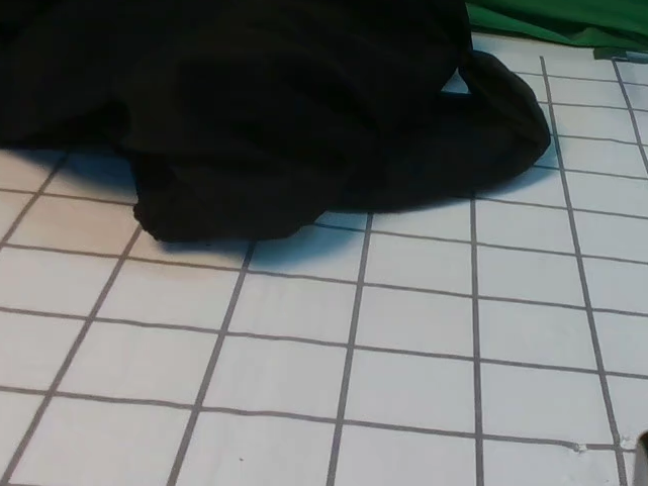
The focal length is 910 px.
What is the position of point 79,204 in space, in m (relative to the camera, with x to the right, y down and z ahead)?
(-0.102, -0.016, 0.406)

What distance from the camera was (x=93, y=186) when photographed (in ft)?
1.375

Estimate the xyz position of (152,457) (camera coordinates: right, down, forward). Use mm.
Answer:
(-52, 66, 288)

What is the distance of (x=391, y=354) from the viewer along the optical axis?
1.092 feet

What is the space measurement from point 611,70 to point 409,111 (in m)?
0.211

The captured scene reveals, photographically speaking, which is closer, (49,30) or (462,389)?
(462,389)

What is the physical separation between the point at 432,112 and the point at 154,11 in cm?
13.7

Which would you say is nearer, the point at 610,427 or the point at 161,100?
the point at 610,427

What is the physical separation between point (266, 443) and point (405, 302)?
92 millimetres

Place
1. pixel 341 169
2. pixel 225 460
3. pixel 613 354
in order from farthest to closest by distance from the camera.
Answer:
pixel 341 169 > pixel 613 354 > pixel 225 460

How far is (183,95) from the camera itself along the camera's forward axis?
353 mm

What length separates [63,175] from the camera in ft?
1.397

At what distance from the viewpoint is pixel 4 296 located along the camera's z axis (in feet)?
1.149

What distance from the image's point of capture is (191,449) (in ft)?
0.956

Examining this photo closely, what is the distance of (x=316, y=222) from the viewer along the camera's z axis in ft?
1.323

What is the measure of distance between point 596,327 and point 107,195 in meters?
0.217

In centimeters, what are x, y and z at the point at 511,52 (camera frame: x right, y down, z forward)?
(12.1, -12.5, 58.8)

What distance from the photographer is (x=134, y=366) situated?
32.2cm

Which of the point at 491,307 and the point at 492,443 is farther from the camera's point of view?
the point at 491,307

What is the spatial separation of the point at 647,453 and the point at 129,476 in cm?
20.6

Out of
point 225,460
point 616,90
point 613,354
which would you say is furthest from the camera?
point 616,90

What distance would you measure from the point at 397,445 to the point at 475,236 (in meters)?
0.134

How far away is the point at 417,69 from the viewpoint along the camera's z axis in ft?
1.426
